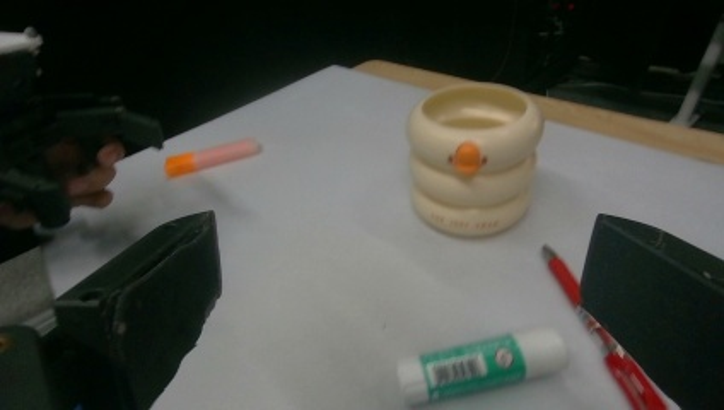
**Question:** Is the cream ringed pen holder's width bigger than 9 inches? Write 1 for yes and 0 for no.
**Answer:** 0

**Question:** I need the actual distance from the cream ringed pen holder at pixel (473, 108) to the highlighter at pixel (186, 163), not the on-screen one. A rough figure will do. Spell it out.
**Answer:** thirteen inches

